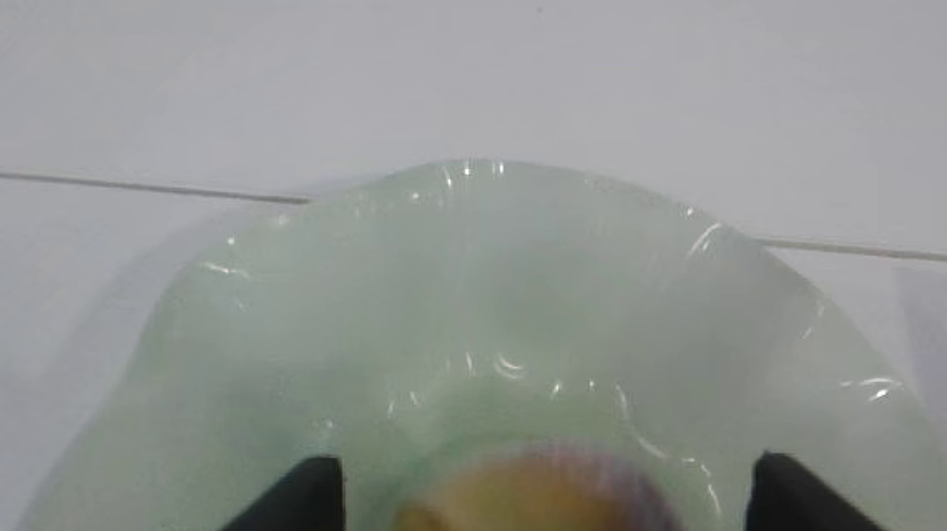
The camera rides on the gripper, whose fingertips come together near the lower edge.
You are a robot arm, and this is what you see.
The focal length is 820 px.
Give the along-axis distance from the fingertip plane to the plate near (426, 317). 4.8in.
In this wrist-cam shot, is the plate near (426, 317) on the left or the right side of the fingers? Left.
